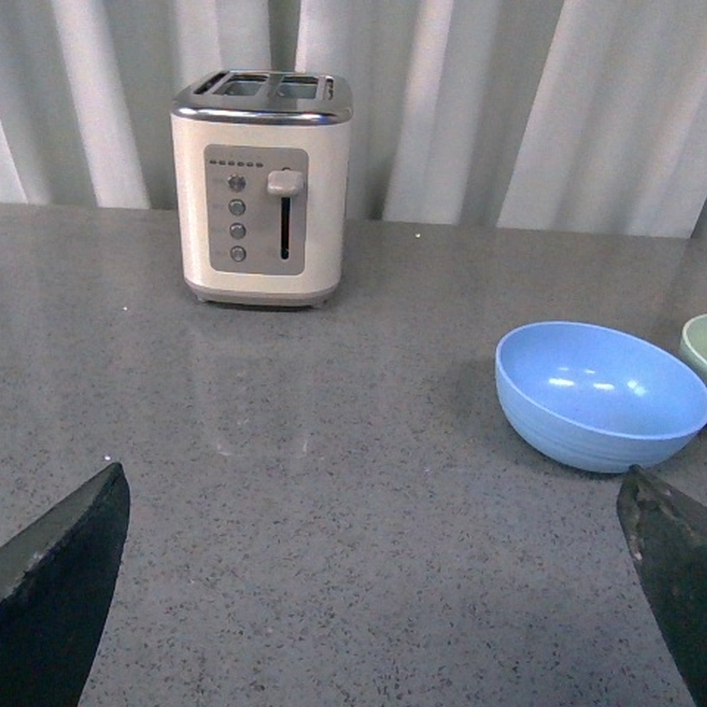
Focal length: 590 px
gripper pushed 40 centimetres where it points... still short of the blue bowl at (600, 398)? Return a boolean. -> False
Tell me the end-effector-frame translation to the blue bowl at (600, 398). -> Right by 19.9 centimetres, down by 16.5 centimetres, forward by 27.6 centimetres
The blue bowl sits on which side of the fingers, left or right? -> Right
